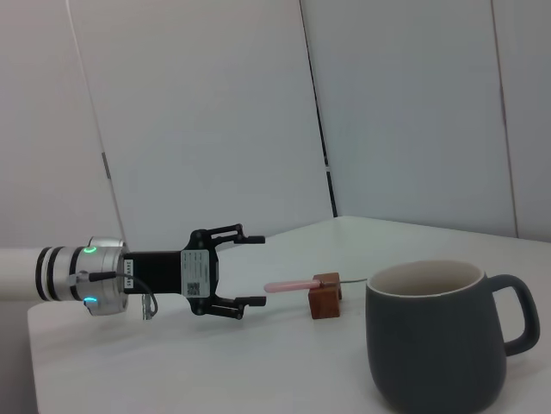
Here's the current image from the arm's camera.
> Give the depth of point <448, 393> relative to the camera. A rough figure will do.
34 centimetres
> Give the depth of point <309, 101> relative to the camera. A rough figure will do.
100 centimetres
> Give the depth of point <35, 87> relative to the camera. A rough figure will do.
83 centimetres
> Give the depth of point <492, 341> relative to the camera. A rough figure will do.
35 centimetres
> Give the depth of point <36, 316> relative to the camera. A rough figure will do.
74 centimetres
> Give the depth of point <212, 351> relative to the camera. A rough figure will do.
51 centimetres
